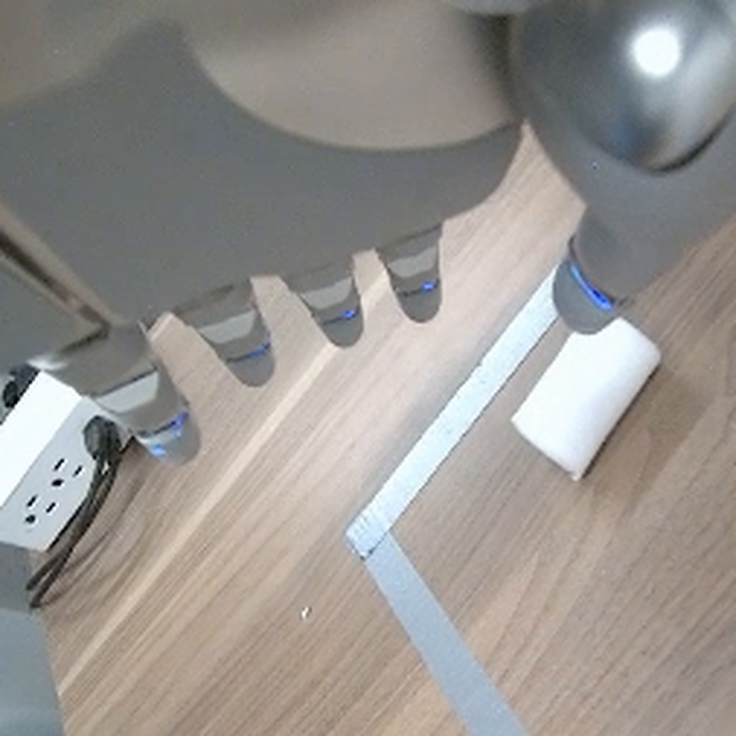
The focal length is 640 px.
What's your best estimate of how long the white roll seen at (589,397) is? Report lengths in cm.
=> It comes to about 5.3 cm.
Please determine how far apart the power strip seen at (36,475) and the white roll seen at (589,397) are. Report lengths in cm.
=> 34.9 cm
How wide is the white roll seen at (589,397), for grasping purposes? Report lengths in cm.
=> About 3.2 cm across.
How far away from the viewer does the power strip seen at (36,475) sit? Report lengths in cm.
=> The depth is 40.0 cm.
